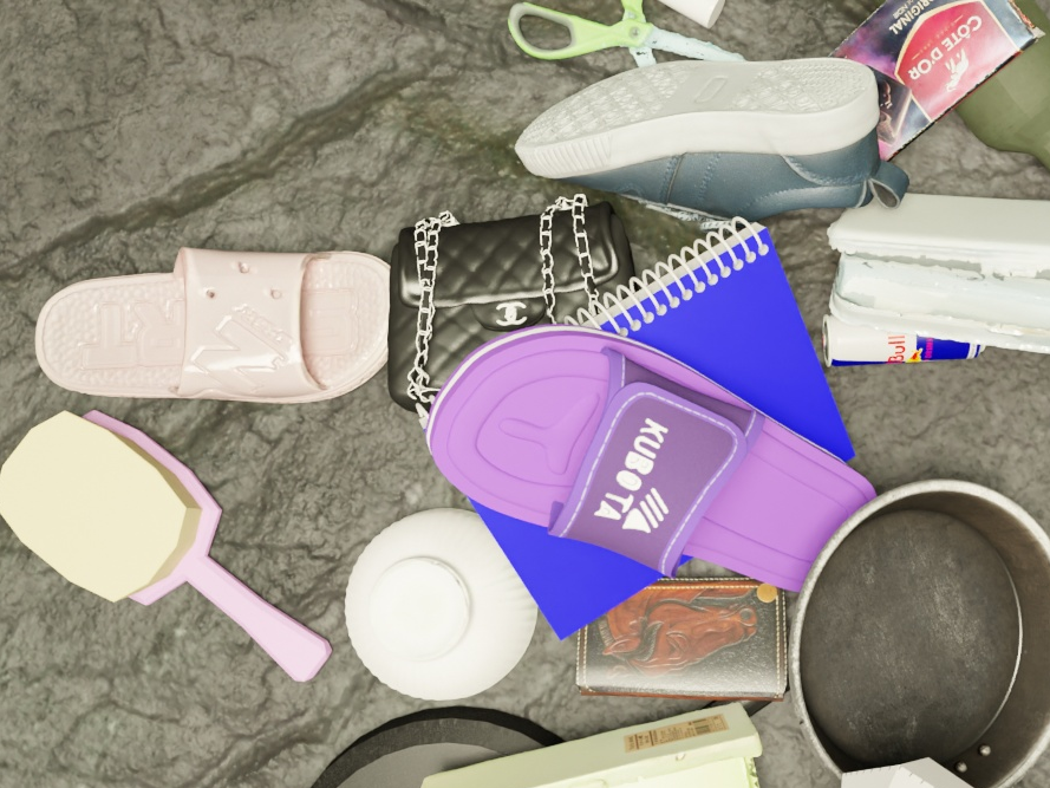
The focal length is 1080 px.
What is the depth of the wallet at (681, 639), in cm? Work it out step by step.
Opposite edges: (577, 639), (787, 639)
Physical size parallel to the image plane ~ 12.6 cm
Apparent size = 787 - 577 = 210 px
Depth = focal length * physical size / apparent size = 1080 * 12.6 / 210 = 64.8 cm
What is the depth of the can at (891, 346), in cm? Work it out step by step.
Opposite edges: (823, 323), (979, 354)
Physical size parallel to the image plane ~ 9.6 cm
Apparent size = sqrt((979 - 823)**2 + (354 - 323)**2) = 159 px
Depth = focal length * physical size / apparent size = 1080 * 9.6 / 159 = 65.2 cm
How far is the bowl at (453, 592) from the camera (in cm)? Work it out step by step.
Opposite edges: (344, 609), (538, 609)
Physical size parallel to the image plane ~ 11.5 cm
Apparent size = 538 - 344 = 194 px
Depth = focal length * physical size / apparent size = 1080 * 11.5 / 194 = 64.0 cm
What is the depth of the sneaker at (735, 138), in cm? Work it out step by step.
Opposite edges: (514, 146), (876, 138)
Physical size parallel to the image plane ~ 21.5 cm
Apparent size = sqrt((876 - 514)**2 + (146 - 138)**2) = 362 px
Depth = focal length * physical size / apparent size = 1080 * 21.5 / 362 = 64.1 cm
